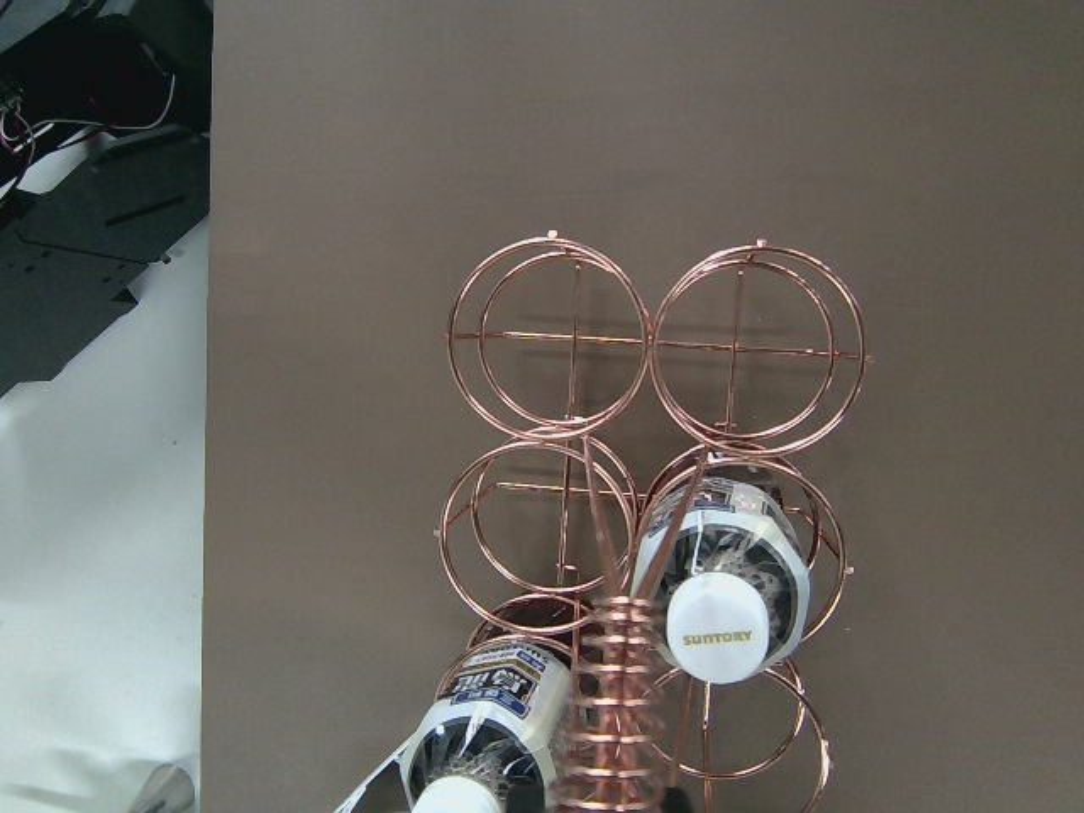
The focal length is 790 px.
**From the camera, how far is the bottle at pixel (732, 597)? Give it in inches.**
11.1 inches.

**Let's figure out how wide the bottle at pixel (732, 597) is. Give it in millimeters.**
55 millimeters.

